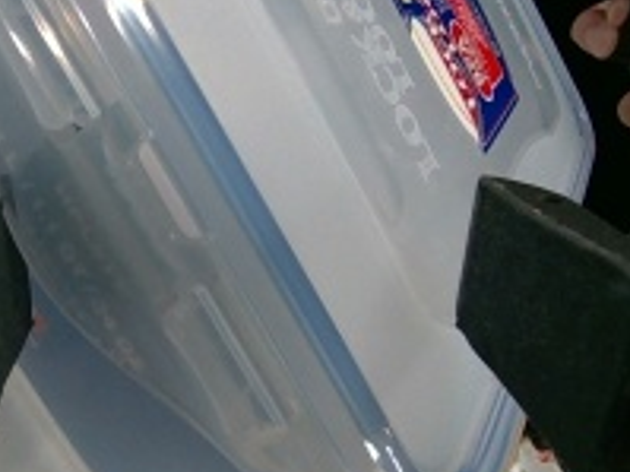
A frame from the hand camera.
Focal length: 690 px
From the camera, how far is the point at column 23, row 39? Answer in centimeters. 7.6
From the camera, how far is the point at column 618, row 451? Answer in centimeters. 8.2
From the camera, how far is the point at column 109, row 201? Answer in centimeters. 8.1
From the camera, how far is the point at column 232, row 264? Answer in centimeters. 7.9
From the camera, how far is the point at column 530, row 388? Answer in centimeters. 9.6
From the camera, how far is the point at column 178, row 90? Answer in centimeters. 7.6
